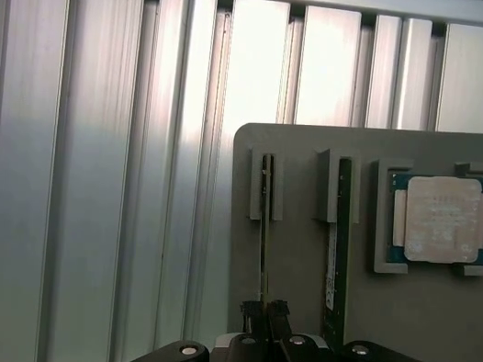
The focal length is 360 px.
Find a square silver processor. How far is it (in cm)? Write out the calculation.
Position in the image: (441, 220)
Edges: (438, 263), (443, 176)
Size in pixels = sqrt((443 - 438)**2 + (263 - 176)**2) = 87 px
Physical size ~ 4.4 cm
Distance = focal length * physical size / size in pixels = 360 * 4.4 / 87 = 18.2 cm
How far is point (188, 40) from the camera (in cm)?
19.8
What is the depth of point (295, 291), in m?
0.192
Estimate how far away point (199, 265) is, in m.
0.199
